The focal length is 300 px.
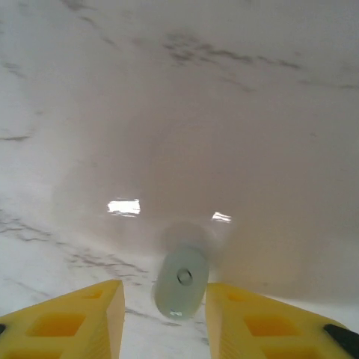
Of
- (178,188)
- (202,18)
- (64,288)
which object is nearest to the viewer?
(202,18)

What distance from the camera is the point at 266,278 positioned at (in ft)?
0.306

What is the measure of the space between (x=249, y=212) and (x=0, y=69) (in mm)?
84

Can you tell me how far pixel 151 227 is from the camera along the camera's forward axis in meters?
0.096

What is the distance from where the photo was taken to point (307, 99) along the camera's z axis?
0.069m

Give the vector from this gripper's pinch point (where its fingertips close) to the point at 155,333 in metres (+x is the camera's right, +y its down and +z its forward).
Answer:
(-0.005, 0.027, 0.026)

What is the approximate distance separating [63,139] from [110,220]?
0.101 feet

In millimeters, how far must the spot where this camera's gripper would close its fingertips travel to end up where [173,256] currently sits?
12

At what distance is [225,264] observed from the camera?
95 millimetres

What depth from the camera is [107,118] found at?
0.083 meters

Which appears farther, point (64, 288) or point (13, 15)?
point (64, 288)

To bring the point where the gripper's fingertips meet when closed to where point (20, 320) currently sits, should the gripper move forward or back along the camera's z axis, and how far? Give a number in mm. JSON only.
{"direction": "back", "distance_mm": 29}

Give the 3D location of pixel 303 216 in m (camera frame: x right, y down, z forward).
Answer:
(0.033, 0.010, 0.081)

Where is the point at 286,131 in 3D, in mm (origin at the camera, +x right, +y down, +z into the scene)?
(26, -12, 73)

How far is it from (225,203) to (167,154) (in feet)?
0.072

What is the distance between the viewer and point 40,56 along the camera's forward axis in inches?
3.15

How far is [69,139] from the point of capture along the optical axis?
3.52 inches

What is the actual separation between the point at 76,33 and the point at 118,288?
0.071m

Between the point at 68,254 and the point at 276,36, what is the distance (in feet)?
0.327

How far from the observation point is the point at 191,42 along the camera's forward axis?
0.070 metres

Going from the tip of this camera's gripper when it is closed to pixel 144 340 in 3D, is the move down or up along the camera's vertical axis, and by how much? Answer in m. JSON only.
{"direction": "down", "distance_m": 0.032}

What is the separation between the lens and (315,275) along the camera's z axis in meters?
0.088

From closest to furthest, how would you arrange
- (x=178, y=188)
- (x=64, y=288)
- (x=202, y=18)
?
(x=202, y=18) < (x=178, y=188) < (x=64, y=288)

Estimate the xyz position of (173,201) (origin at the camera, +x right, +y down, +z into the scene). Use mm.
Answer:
(-2, 6, 89)

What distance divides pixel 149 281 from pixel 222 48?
0.081 metres

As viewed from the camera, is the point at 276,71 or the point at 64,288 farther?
the point at 64,288
